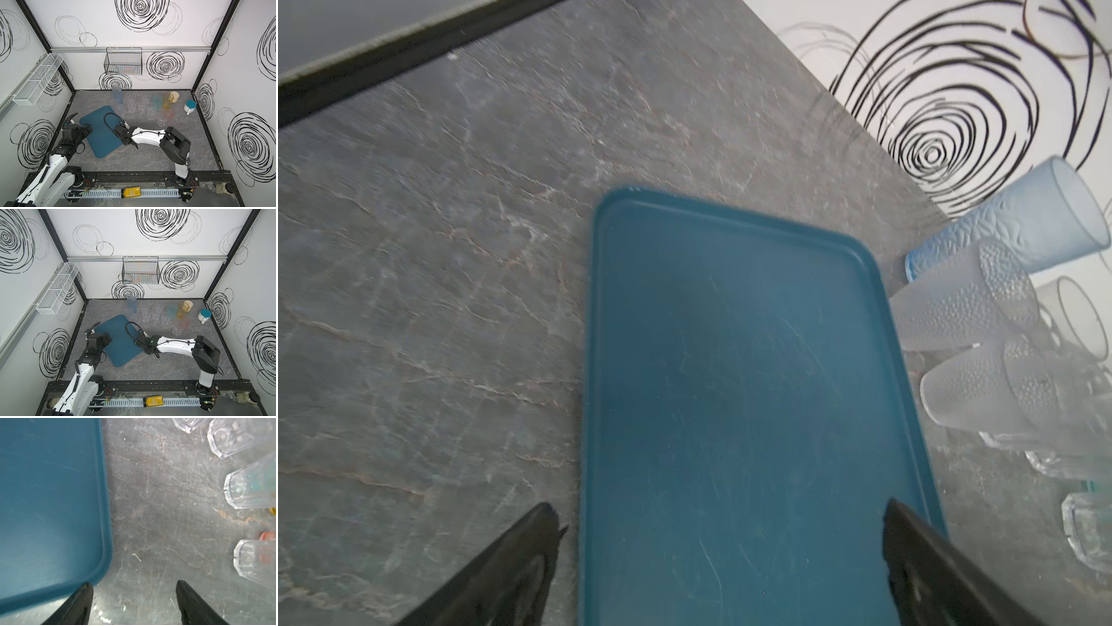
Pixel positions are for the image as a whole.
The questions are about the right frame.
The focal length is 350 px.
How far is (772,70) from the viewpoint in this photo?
39.4cm

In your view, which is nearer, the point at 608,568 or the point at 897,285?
the point at 608,568

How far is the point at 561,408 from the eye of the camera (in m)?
0.199

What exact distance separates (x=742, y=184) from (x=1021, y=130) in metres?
0.381

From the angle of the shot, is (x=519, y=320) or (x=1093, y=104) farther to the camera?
(x=1093, y=104)

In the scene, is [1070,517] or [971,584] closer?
[971,584]

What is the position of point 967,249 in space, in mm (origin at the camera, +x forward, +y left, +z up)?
(263, -218, 47)

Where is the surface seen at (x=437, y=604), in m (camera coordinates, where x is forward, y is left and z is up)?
(0.065, 0.045, -0.048)

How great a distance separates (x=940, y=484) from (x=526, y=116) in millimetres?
428

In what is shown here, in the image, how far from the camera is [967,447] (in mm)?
321

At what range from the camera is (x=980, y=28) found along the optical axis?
1.198ft

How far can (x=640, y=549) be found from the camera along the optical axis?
19.0cm

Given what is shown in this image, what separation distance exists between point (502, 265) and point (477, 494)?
0.114 meters

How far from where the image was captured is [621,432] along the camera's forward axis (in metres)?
0.206

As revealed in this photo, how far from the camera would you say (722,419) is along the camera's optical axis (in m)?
0.232

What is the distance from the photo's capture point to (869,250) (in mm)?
344

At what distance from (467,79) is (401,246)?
11.9cm
